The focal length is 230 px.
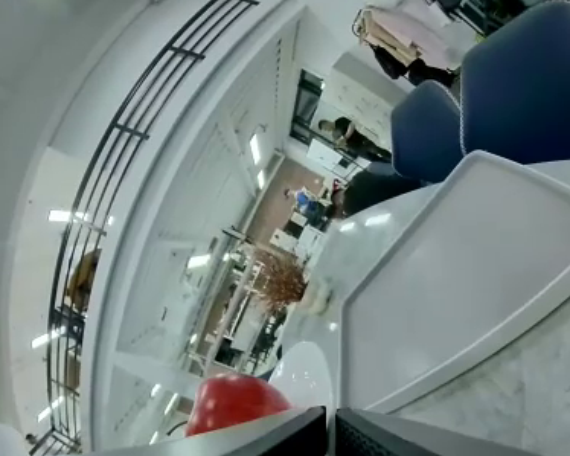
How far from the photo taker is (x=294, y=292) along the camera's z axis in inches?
25.69

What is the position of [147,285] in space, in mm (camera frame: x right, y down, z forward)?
(-2205, 791, 3424)

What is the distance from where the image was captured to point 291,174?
5876 millimetres

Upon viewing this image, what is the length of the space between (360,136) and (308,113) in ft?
8.50

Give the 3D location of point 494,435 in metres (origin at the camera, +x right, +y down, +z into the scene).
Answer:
(0.162, 0.153, 0.083)

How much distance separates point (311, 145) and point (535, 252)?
6.12 metres

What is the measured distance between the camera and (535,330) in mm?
106

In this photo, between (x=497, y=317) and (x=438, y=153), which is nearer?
(x=497, y=317)

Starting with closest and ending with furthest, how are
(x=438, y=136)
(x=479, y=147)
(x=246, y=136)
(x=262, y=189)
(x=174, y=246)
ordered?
(x=479, y=147) < (x=438, y=136) < (x=174, y=246) < (x=246, y=136) < (x=262, y=189)

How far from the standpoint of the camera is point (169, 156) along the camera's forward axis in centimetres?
266.2

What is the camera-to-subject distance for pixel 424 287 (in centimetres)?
26.8

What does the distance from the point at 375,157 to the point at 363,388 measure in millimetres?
4036

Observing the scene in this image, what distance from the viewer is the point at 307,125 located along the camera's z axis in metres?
5.91

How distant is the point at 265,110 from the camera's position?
5.05m

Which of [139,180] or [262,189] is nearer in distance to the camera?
[139,180]

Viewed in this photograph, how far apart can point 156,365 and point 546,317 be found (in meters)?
3.38

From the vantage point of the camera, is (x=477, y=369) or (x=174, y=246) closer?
(x=477, y=369)

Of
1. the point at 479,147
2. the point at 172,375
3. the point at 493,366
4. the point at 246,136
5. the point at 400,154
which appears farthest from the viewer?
the point at 246,136

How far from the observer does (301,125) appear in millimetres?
5936

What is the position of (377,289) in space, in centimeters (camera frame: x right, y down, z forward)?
(16.6, 10.6, 38.3)

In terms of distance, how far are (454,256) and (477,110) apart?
38.4cm

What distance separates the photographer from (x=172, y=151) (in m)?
2.67

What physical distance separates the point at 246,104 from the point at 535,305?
4613mm
